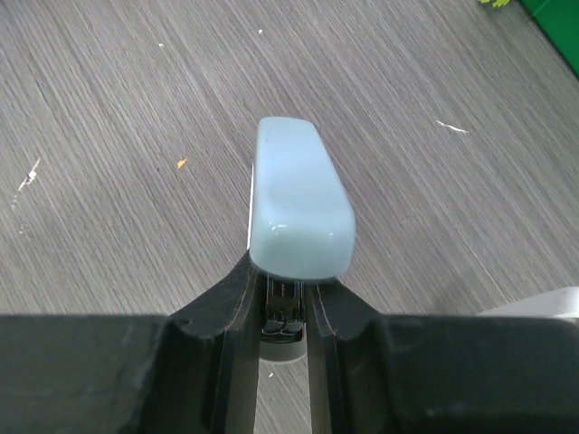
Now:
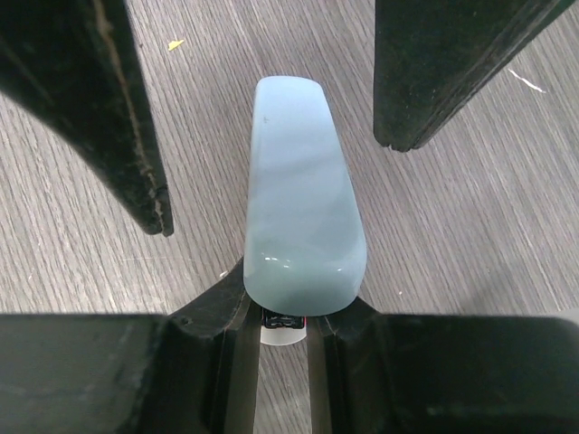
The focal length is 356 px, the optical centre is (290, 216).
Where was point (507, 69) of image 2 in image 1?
[435, 120]
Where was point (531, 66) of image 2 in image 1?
[453, 113]
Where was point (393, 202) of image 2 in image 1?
[361, 245]
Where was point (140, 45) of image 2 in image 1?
[157, 169]
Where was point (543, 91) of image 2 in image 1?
[466, 132]
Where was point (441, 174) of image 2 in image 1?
[395, 215]
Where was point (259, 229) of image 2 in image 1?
moved
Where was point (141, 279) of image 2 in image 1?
hidden
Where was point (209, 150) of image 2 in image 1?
[220, 235]
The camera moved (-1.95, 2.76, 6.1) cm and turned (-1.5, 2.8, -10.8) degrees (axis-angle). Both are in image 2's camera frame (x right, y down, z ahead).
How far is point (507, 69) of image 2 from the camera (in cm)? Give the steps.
In image 1: (435, 120)
Lens distortion: small
Corrected for the turn = (435, 120) rotated by (1.5, -2.8, 10.8) degrees = (432, 139)
Disparity in x = 432 - 507 = -75 px
Pixels from centre = 432 - 290 = 142 px
Depth = (focal length · move right - pixels from centre · move ahead) / disparity = (356 · (-1.95) - 142 · 6.1) / (-75) = (-694.2 - 866.2) / (-75) = -1560.4 / (-75) = 20.8 cm
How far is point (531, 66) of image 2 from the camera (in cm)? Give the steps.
In image 1: (453, 113)
Lens distortion: small
Corrected for the turn = (453, 113) rotated by (1.5, -2.8, 10.8) degrees = (450, 136)
Disparity in x = 450 - 531 = -81 px
Pixels from centre = 450 - 290 = 160 px
Depth = (focal length · move right - pixels from centre · move ahead) / disparity = (356 · (-1.95) - 160 · 6.1) / (-81) = (-694.2 - 976) / (-81) = -1670.2 / (-81) = 20.6 cm
